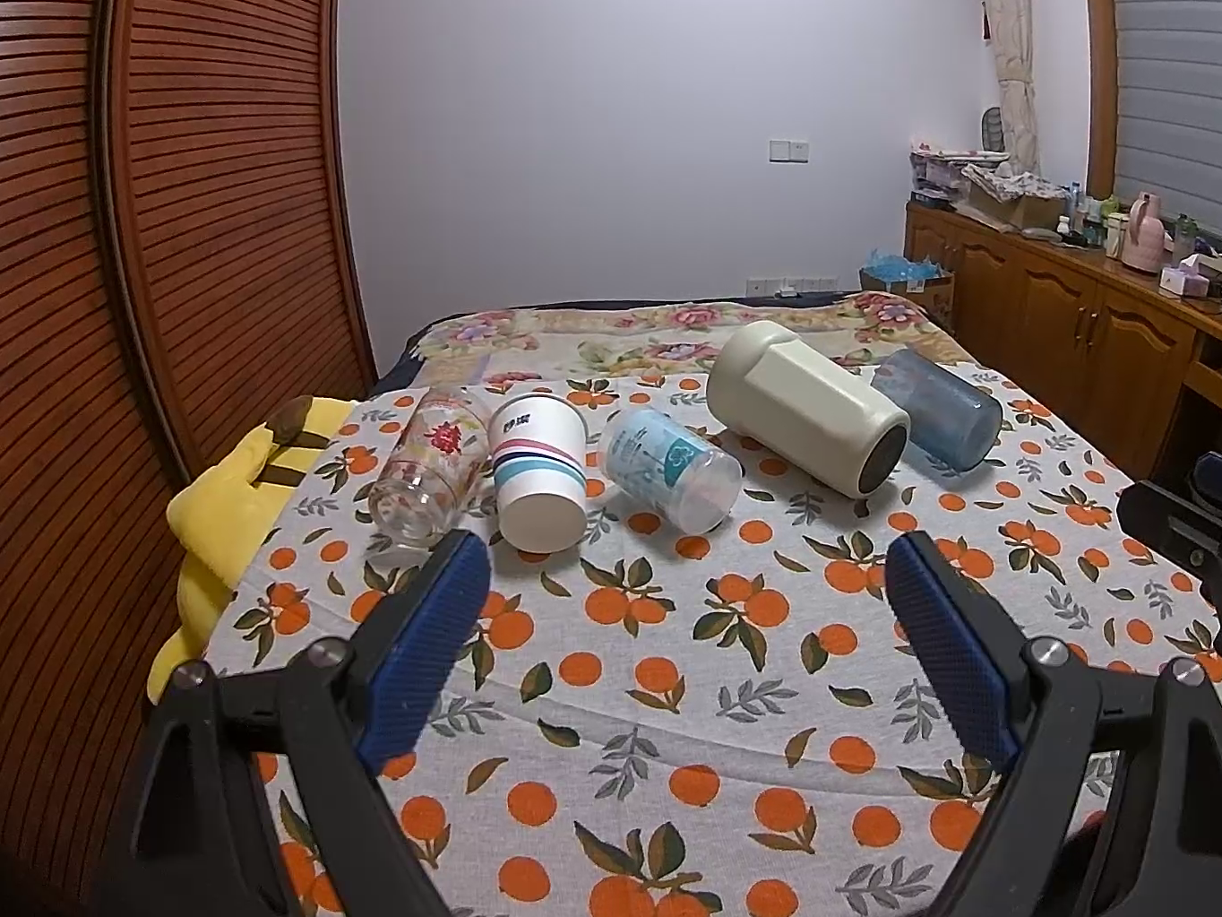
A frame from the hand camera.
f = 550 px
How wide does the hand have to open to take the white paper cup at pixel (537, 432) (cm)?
My estimate is 5.3 centimeters.
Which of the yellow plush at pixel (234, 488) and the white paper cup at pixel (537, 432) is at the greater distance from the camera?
The farther one is the yellow plush.
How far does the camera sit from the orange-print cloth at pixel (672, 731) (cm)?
20.7 centimeters, roughly.
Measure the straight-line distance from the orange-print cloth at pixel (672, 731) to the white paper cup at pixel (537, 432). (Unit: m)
Estimated: 0.189 meters.
